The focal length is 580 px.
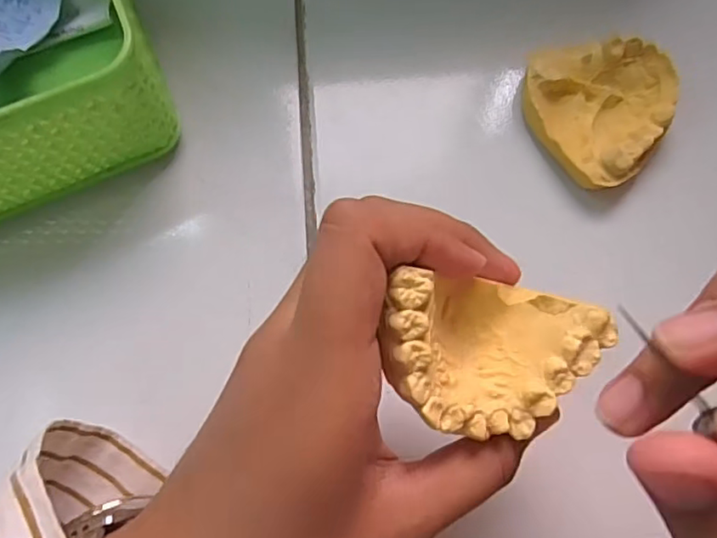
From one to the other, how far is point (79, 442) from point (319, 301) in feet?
0.434

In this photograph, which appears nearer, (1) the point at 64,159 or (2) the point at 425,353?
(2) the point at 425,353

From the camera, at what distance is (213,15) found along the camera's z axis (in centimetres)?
30.9

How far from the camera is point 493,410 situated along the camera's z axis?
151 millimetres

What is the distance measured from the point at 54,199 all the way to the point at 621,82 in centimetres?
24.7

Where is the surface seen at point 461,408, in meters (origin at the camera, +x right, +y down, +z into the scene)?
(0.026, 0.036, 0.148)

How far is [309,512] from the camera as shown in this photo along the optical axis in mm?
128

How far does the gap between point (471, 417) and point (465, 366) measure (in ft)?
0.055

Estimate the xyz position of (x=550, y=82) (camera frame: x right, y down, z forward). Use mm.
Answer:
(82, -79, 246)

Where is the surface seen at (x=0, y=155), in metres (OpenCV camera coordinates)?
(-0.126, -0.040, 0.204)

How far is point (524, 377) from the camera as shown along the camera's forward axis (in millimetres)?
156

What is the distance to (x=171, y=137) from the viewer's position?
24.4 centimetres

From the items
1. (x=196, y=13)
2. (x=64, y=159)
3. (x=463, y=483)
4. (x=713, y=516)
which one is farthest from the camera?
(x=196, y=13)

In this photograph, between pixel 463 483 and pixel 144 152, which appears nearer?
pixel 463 483

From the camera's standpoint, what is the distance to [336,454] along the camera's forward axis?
0.129 meters

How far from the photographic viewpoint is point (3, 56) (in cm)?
23.1

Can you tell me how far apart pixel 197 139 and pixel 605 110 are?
0.693ft

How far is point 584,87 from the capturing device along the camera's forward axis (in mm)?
251

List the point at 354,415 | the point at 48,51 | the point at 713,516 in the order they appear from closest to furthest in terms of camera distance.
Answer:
the point at 713,516 → the point at 354,415 → the point at 48,51

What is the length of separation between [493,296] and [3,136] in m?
0.170

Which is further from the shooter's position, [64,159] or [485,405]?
[64,159]

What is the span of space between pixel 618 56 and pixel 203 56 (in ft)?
0.682

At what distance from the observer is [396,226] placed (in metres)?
0.137
